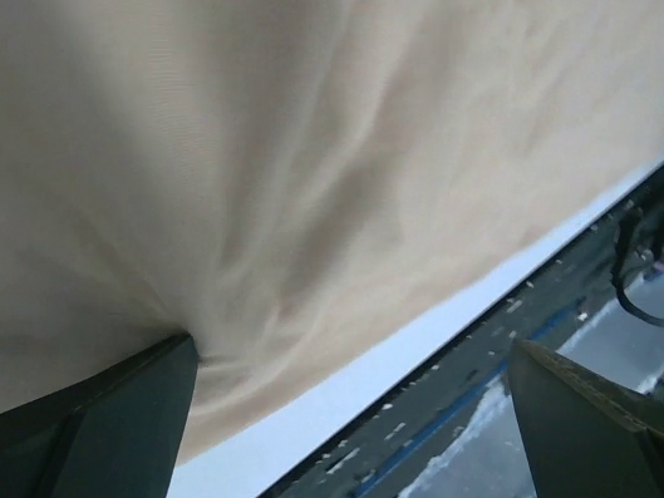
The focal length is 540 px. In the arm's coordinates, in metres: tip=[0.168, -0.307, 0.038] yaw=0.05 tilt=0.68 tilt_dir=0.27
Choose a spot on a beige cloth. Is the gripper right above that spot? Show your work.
Beige cloth: at (205, 138)
Spot straight below the gripper: (293, 289)
Error right in the image ≈ -0.019 m
Error up in the image ≈ 0.057 m
Image right, in the arm's axes = (cos(yaw), sin(yaw)) = (cos(0.05), sin(0.05)) = (0.999, 0.050)
Image up, in the arm's axes = (-sin(yaw), cos(yaw)) = (-0.050, 0.999)
Move = error right * image right + error up * image up = -0.019 * (0.999, 0.050) + 0.057 * (-0.050, 0.999) = (-0.022, 0.056) m
Goal = tip + move = (0.168, -0.307) + (-0.022, 0.056) = (0.146, -0.251) m
Length of the move = sqrt((-0.022)^2 + 0.056^2) = 0.060 m
Lined up (within 0.02 m)? 0.060 >= 0.02, so no
